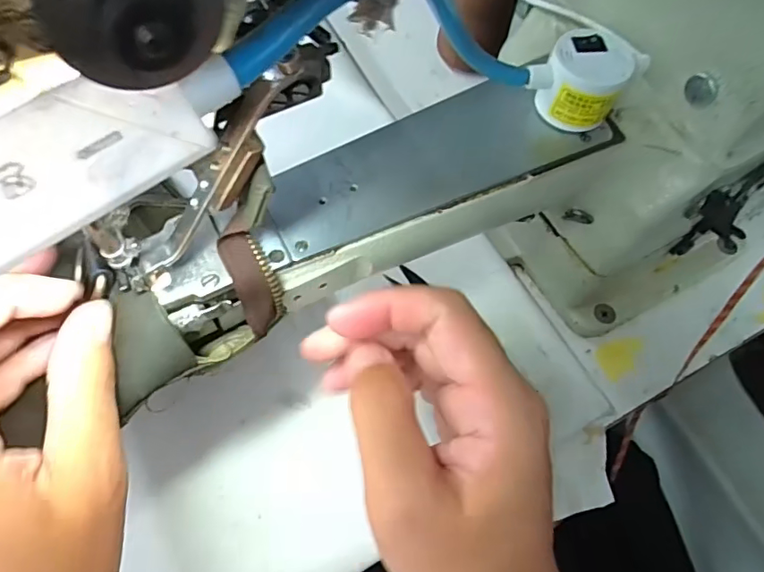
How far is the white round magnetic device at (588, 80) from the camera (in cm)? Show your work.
Opposite edges: (540, 117), (624, 41)
Real span ≈ 5.3 cm
Span in the image = √((624 - 540)² + (117 - 41)²) = 113 px
Focal length ≈ 530 px
Distance = focal length · real span / span in the image = 530 · 5.3 / 113 = 24.9 cm
